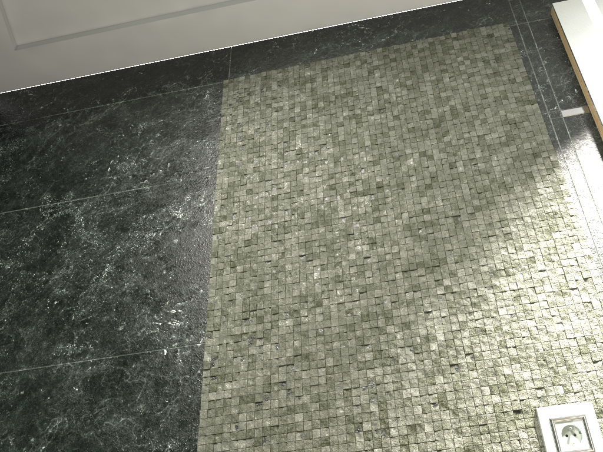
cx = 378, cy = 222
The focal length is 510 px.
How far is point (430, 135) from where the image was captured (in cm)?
160

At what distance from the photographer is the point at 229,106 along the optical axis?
1820mm

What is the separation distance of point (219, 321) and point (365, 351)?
1.38 ft

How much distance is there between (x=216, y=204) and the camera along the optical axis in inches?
63.3

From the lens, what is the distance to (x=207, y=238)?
5.09 ft

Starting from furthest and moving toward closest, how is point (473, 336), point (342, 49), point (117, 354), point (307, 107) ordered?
point (342, 49) → point (307, 107) → point (117, 354) → point (473, 336)

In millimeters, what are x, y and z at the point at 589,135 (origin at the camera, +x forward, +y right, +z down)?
(1510, 618, -254)

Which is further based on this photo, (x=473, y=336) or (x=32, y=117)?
(x=32, y=117)

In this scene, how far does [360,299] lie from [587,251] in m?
0.60

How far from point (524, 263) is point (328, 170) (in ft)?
2.15

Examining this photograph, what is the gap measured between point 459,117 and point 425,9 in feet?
1.78

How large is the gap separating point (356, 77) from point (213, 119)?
0.52m

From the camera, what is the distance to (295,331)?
53.3 inches

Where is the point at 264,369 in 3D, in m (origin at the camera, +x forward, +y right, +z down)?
(1.31, -0.29, 0.38)

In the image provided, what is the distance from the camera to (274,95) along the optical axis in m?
1.80

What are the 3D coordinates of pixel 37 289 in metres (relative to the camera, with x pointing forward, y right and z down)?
(1.56, -1.03, 0.20)

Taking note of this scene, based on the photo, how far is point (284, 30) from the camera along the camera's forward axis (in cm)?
194

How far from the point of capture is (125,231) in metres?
1.62

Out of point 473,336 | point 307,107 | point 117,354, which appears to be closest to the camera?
point 473,336

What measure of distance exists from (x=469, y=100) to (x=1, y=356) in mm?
1578

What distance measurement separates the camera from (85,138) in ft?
6.11

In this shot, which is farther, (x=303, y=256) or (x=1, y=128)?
(x=1, y=128)

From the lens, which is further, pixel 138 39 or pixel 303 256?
pixel 138 39
